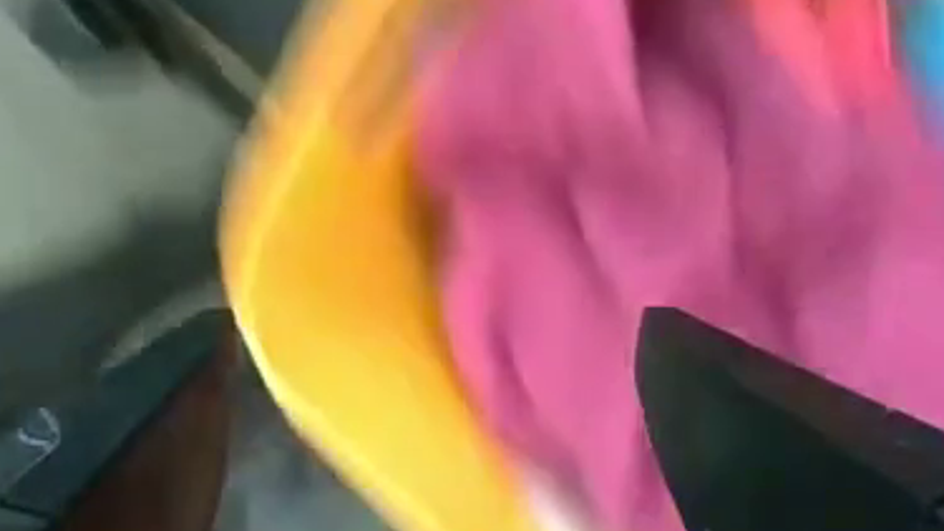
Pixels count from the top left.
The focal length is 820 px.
Can you confirm the yellow basket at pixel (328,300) lies to the right of the end effector?
=> No
